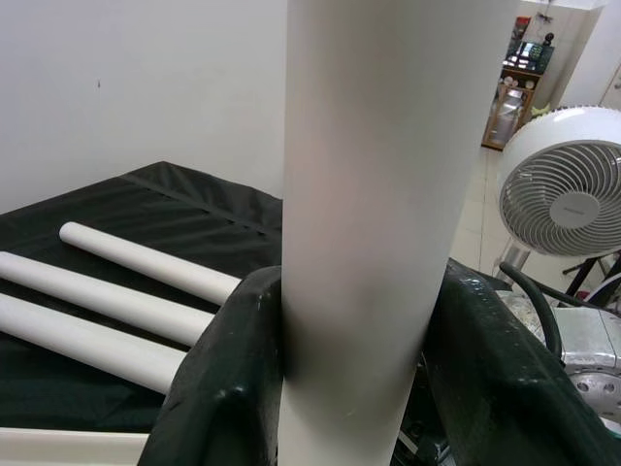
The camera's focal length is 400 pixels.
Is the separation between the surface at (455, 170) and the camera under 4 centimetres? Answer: No
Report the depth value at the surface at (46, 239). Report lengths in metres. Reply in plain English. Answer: The distance from the camera to the surface at (46, 239) is 0.473 metres.
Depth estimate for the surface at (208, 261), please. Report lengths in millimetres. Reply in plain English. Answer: The estimated depth of the surface at (208, 261) from the camera is 483 millimetres.
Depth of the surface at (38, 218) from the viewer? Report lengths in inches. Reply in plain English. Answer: In camera coordinates, the surface at (38, 218) has a depth of 20.1 inches.
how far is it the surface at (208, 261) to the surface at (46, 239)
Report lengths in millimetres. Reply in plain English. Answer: The direct distance between the surface at (208, 261) and the surface at (46, 239) works out to 196 millimetres.
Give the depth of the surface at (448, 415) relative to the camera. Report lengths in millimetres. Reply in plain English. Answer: The distance from the camera to the surface at (448, 415) is 71 millimetres.
